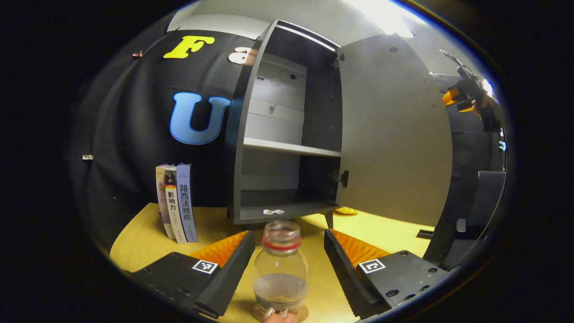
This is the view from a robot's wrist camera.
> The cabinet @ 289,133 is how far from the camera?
roughly 725 mm
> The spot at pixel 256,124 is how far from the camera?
roughly 638 mm
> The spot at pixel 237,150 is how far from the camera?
roughly 295 mm
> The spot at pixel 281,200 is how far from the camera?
roughly 529 mm
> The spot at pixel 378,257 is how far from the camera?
roughly 71 mm
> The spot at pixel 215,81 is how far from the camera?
roughly 633 mm
